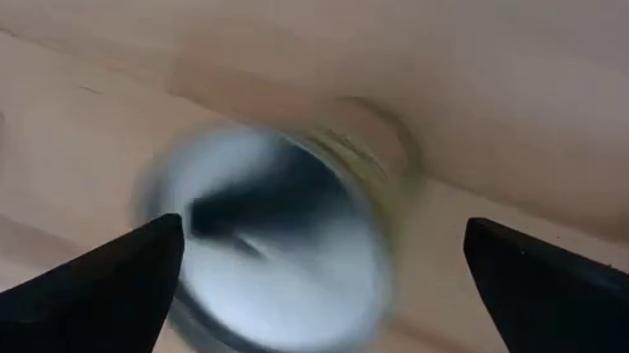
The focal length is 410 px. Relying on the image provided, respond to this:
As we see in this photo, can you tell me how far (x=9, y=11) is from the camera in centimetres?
22.0

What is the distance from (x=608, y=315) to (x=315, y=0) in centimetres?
15.8

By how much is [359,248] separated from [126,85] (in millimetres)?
169

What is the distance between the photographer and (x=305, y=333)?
113mm

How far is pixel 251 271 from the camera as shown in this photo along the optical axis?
113 mm

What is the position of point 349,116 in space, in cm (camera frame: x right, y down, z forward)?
(1.6, -2.8, 18.8)

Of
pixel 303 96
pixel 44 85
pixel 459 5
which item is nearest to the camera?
pixel 459 5

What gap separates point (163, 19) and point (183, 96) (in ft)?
0.13

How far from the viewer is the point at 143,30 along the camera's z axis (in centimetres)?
20.3

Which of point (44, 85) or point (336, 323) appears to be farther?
point (44, 85)

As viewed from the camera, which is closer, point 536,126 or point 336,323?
point 336,323

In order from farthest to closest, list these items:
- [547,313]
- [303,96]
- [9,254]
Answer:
[9,254] > [303,96] > [547,313]

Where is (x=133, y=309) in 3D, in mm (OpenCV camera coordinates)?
(-35, 25, 77)

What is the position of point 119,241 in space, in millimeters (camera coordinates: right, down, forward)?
(-41, 14, 83)

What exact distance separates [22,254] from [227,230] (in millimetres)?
228

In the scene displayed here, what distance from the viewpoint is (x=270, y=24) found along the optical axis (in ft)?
0.61

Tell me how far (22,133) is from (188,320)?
19.6cm

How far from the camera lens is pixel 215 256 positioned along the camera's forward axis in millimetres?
114

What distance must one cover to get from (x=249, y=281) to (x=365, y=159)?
95 mm

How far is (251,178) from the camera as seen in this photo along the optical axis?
10.5 cm

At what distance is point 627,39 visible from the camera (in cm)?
15.7

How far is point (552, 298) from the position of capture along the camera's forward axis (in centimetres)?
8.0
